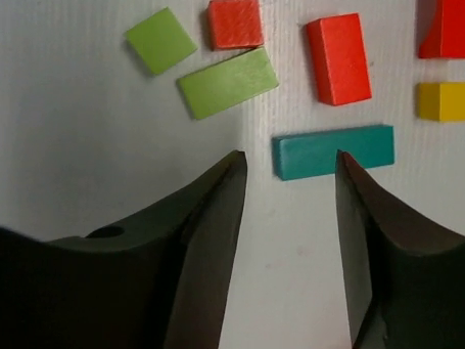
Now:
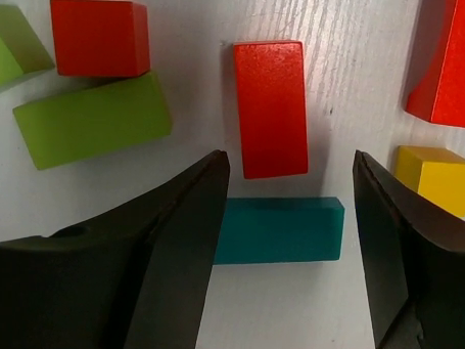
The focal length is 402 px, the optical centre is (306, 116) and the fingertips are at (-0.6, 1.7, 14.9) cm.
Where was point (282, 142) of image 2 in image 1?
[352, 80]
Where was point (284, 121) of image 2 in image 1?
[352, 66]
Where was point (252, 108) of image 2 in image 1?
[332, 60]
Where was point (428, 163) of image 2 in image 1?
[443, 84]
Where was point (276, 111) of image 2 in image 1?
[347, 60]
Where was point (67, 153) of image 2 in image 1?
[215, 106]
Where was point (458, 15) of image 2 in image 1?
out of view
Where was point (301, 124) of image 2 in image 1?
[364, 66]
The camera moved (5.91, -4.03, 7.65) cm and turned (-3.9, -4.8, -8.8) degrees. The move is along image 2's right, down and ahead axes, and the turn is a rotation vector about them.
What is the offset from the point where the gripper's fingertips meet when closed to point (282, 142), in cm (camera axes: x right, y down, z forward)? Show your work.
Same point in image 1: (352, 80)
Lens distortion: small
With the camera's turn undone = (352, 80) rotated by (3.9, 4.8, 8.8) degrees = (394, 62)
Parallax in x = 394 - 282 = 112 px
Pixels from centre = 394 - 306 = 88 px
Depth = (focal length * move right - pixels from centre * move ahead) / parallax = (402 * 5.91 - 88 * 7.65) / 112 = (2375.82 - 673.2) / 112 = 1702.62 / 112 = 15.2 cm
Right of the camera = (x - centre x) * depth / focal length = (282 - 306) * 15.2 / 402 = -0.9 cm
Down from the camera = (y - centre y) * depth / focal length = (142 - 116) * 15.2 / 402 = 1.0 cm
Offset = (right, down, depth) - fingertips = (-0.9, 1.0, 15.2) - (-0.6, 1.7, 14.9) = (-0.3, -0.7, 0.3) cm
Between the fingers? maybe
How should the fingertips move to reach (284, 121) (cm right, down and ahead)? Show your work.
Same point in image 1: (352, 66)
Lens distortion: small
With the camera's turn undone = (352, 66) rotated by (3.9, 4.8, 8.8) degrees = (397, 48)
Parallax in x = 397 - 284 = 113 px
Pixels from centre = 397 - 306 = 91 px
Depth = (focal length * move right - pixels from centre * move ahead) / parallax = (402 * 5.91 - 91 * 7.65) / 113 = (2375.82 - 696.15) / 113 = 1679.67 / 113 = 14.9 cm
Right of the camera = (x - centre x) * depth / focal length = (284 - 306) * 14.9 / 402 = -0.8 cm
Down from the camera = (y - centre y) * depth / focal length = (121 - 116) * 14.9 / 402 = 0.2 cm
Offset = (right, down, depth) - fingertips = (-0.8, 0.2, 14.9) - (-0.6, 1.7, 14.9) = (-0.2, -1.5, 0.0) cm
Between the fingers? maybe
